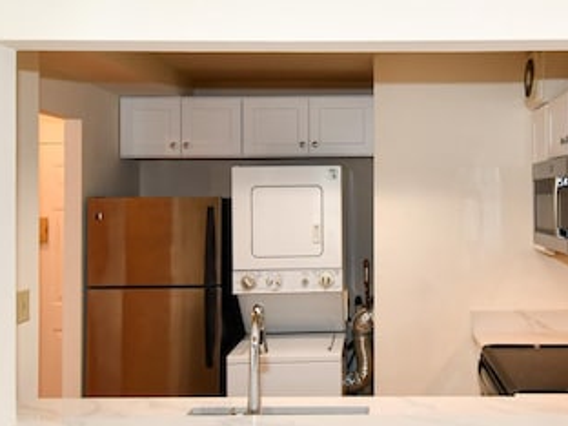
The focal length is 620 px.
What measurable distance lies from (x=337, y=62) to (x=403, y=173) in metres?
0.84

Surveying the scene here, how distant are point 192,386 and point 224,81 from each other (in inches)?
79.9

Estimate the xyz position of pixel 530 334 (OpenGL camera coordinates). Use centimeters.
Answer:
(125, -61, -302)

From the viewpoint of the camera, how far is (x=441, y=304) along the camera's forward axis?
322cm

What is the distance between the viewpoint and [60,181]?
4.09 m

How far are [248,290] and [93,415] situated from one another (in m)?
1.71

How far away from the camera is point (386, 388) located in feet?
10.7

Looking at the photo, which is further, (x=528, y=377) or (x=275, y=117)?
(x=275, y=117)

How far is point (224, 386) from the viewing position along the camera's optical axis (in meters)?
3.44

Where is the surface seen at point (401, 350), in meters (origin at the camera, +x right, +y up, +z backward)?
(0.63, -0.73, -3.25)

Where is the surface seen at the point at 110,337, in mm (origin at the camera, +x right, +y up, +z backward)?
(-890, -651, -3427)

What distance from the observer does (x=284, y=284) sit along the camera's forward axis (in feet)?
11.3

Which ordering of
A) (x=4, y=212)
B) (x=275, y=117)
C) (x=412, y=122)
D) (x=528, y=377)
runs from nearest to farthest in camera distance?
(x=4, y=212) → (x=528, y=377) → (x=412, y=122) → (x=275, y=117)

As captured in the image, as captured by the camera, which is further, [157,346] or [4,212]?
[157,346]

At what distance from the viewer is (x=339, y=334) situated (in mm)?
3652

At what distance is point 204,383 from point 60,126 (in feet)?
5.54

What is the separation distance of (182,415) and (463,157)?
207cm

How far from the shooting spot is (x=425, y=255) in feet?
10.6

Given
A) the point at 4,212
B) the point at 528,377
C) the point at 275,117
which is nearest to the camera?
the point at 4,212

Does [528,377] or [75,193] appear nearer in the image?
[528,377]

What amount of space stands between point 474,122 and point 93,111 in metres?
2.08

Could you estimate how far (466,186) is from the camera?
321 cm

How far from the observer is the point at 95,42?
153 centimetres
